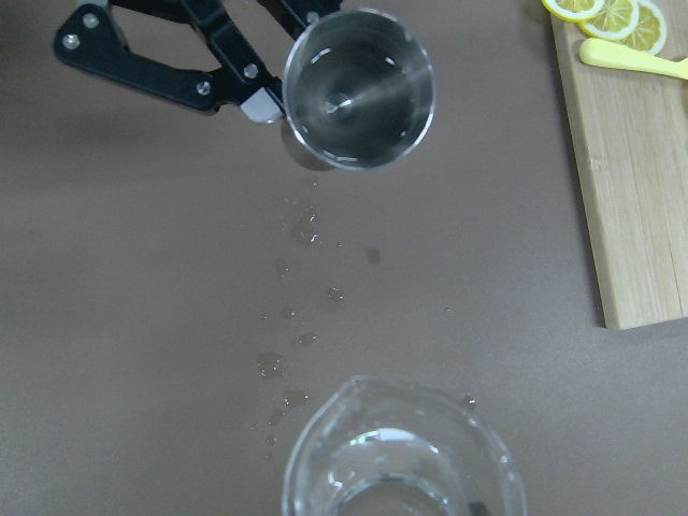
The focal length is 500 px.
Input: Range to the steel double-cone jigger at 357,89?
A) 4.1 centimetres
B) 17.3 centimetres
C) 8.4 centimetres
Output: B
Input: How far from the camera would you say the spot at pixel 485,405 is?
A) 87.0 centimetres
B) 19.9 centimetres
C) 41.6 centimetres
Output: C
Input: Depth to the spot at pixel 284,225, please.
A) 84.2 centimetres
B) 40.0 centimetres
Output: B
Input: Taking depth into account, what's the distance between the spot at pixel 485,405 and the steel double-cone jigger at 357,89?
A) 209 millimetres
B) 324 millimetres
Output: B
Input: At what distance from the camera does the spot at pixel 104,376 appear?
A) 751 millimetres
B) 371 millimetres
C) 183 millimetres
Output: B
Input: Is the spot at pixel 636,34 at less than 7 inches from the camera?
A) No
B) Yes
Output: A
